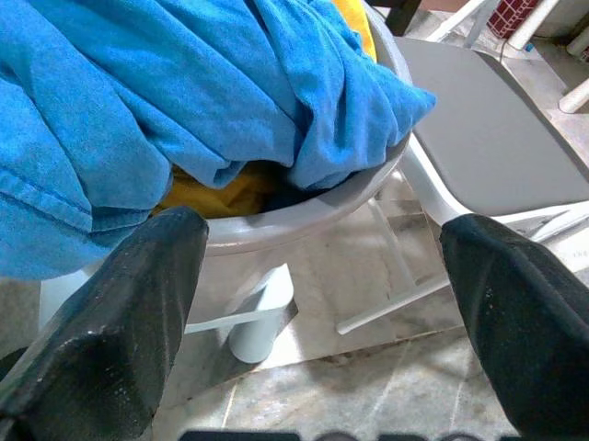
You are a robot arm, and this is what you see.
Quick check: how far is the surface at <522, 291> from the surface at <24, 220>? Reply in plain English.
Between the surface at <522, 291> and the surface at <24, 220>, the distance is 13.6cm.
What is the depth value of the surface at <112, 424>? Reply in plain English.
The surface at <112, 424> appears at a camera distance of 6.3cm.
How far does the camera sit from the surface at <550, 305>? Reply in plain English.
Along the camera's viewing axis, the surface at <550, 305> is 6.3cm out.
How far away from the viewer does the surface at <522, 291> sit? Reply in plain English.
The distance between the lens and the surface at <522, 291> is 6.9cm.
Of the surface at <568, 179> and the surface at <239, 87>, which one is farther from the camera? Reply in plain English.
Comparing the surface at <239, 87> with the surface at <568, 179>, the object at greater depth is the surface at <568, 179>.
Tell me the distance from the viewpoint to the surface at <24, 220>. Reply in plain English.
The surface at <24, 220> appears at a camera distance of 11.6cm.
